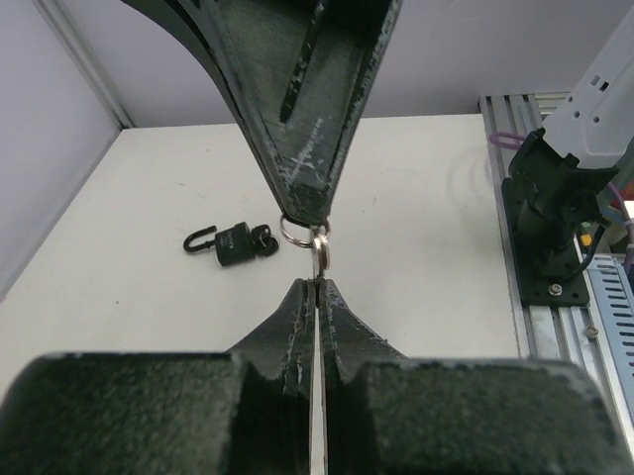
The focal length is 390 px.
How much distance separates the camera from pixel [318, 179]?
Approx. 5.1 inches
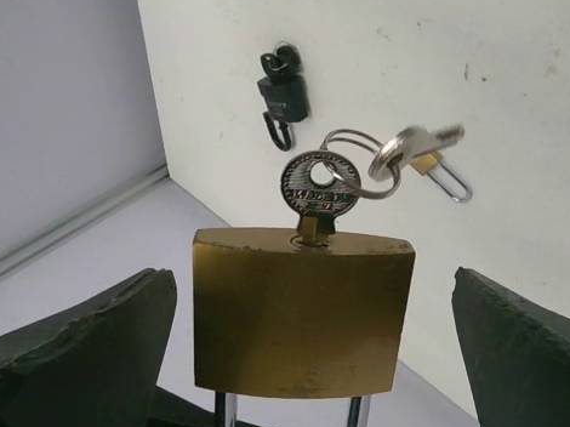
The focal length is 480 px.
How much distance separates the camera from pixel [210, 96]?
Approx. 27.0 inches
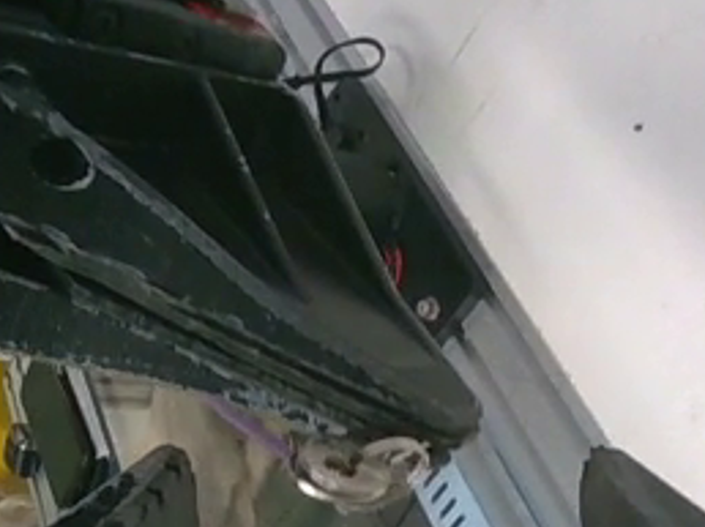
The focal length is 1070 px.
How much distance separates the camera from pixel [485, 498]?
Approx. 22.3 inches
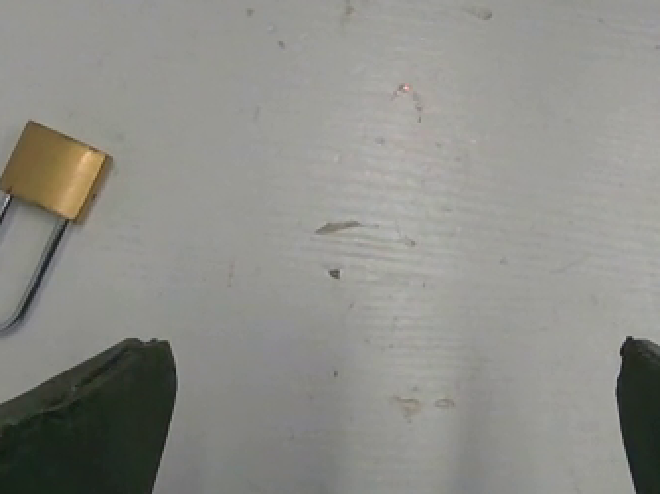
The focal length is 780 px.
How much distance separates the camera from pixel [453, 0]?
Approx. 11.4 inches
